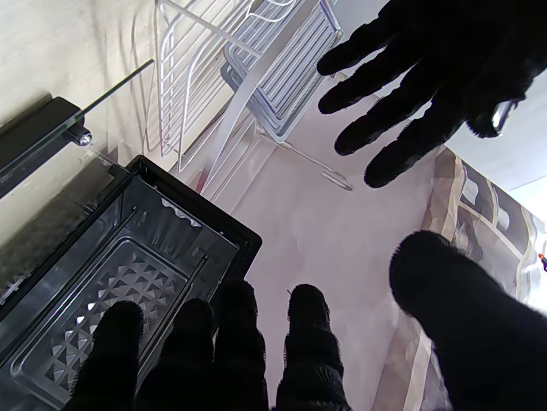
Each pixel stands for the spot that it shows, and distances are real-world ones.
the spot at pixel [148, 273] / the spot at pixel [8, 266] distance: 7.4 inches
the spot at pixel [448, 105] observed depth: 7.7 inches
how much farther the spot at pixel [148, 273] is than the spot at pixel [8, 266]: 6.9 inches
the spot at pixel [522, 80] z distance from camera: 6.8 inches
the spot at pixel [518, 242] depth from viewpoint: 33.6 inches
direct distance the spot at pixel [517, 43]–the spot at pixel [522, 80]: 0.8 inches
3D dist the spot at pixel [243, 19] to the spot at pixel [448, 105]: 11.5 inches
